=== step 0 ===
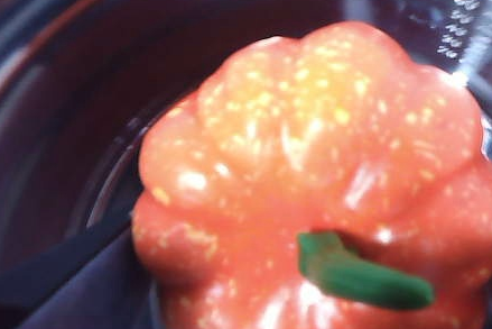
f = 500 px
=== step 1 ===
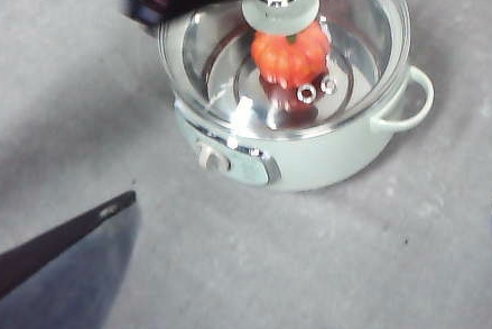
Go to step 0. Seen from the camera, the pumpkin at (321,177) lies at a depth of 8.7 centimeters.
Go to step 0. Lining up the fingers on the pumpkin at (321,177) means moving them 0.1 centimeters right and 3.0 centimeters up.
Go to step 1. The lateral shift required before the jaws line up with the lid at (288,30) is 2.5 centimeters left.
